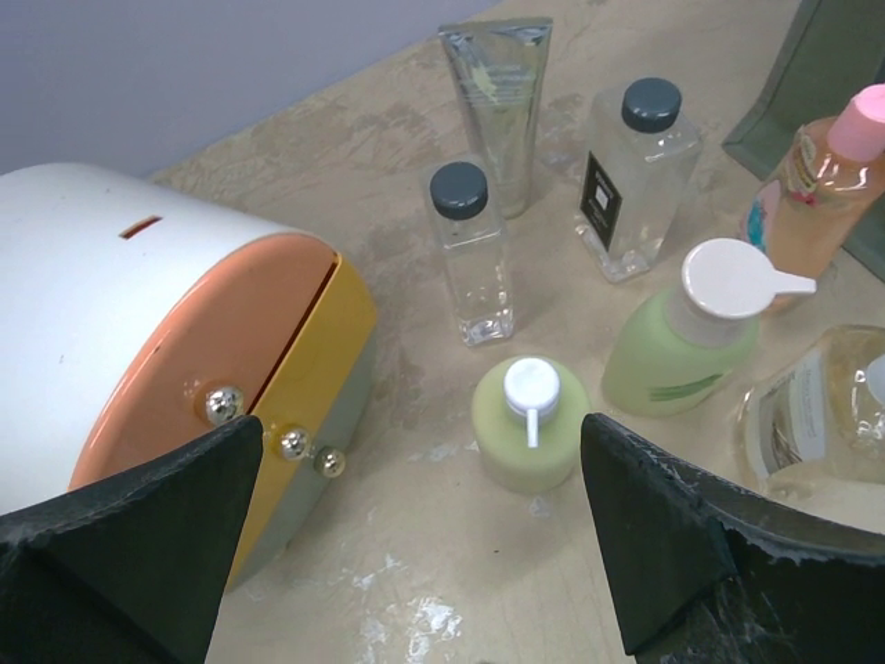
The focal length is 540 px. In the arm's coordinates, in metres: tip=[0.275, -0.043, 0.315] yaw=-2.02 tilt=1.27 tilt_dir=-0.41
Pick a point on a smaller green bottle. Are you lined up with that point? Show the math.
Smaller green bottle: pixel (693, 331)
Going straight down, the gripper lands at: (489, 531)
Offset right in the picture ~ 0.130 m
Offset up in the picture ~ 0.090 m
Picture right, in the arm's axes = (cos(yaw), sin(yaw)) = (cos(-2.02), sin(-2.02)) = (-0.434, -0.901)
Picture up, in the arm's axes = (-sin(yaw), cos(yaw)) = (0.901, -0.434)
Move = offset right * picture right + offset up * picture up = 0.130 * (-0.434, -0.901) + 0.090 * (0.901, -0.434) = (0.025, -0.156) m
Goal = tip + move = (0.275, -0.043) + (0.025, -0.156) = (0.300, -0.199) m
Distance to move = sqrt(0.025**2 + (-0.156)**2) = 0.158 m
Lined up (within 0.02 m)? 0.158 >= 0.02, so no
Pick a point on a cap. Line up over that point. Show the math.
Cap: pixel (459, 186)
Going straight down, the gripper lands at: (489, 531)
Offset right in the picture ~ 0.001 m
Offset up in the picture ~ 0.182 m
Picture right, in the arm's axes = (cos(yaw), sin(yaw)) = (cos(-2.02), sin(-2.02)) = (-0.434, -0.901)
Picture up, in the arm's axes = (-sin(yaw), cos(yaw)) = (0.901, -0.434)
Move = offset right * picture right + offset up * picture up = 0.001 * (-0.434, -0.901) + 0.182 * (0.901, -0.434) = (0.164, -0.080) m
Goal = tip + move = (0.275, -0.043) + (0.164, -0.080) = (0.439, -0.123) m
Distance to move = sqrt(0.164**2 + (-0.080)**2) = 0.182 m
Lined up before the move (within 0.02 m)? 0.182 >= 0.02, so no
